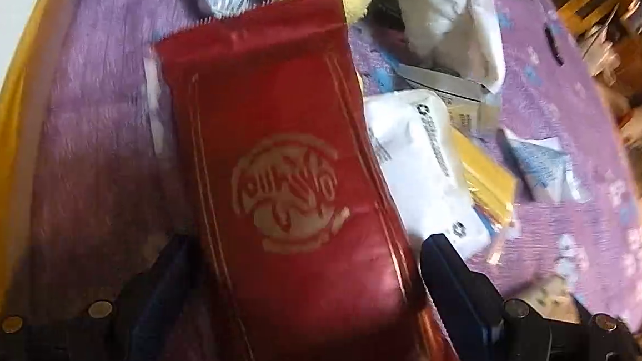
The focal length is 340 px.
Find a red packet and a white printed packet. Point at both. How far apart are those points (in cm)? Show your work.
Red packet: pixel (326, 332), depth ≈ 9.0 cm
White printed packet: pixel (410, 130), depth ≈ 13.5 cm
Offset in the image plane ≈ 7.1 cm
Depth offset = 13.5 - 9.0 = 4.5 cm
Straight-line distance = √(offset in the image plane² + depth offset²) = √(7.1² + 4.5²) = 8.4 cm
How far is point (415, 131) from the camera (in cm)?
13.6
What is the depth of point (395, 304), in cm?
9.3
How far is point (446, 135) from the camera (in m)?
0.141
